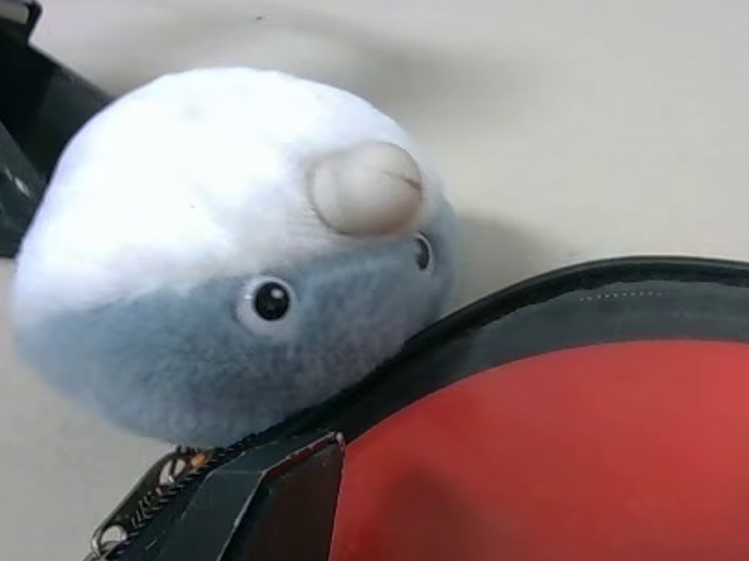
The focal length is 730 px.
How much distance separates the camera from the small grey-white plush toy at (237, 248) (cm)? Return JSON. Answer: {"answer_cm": 11.4}
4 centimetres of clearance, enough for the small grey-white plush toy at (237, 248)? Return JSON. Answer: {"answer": false}
